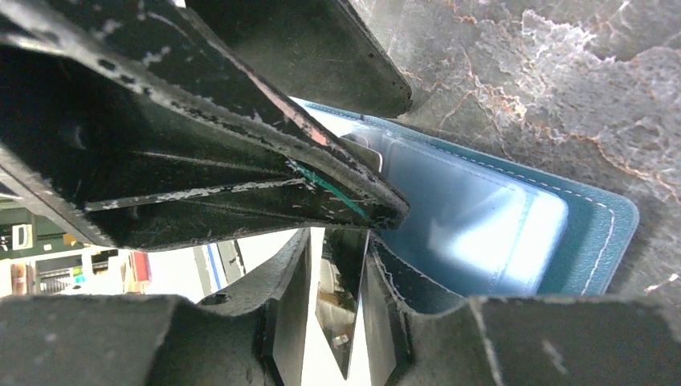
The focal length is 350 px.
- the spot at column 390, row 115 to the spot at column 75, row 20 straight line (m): 0.104
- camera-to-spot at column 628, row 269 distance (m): 0.082
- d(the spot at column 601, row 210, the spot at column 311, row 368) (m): 0.177
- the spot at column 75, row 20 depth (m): 0.041
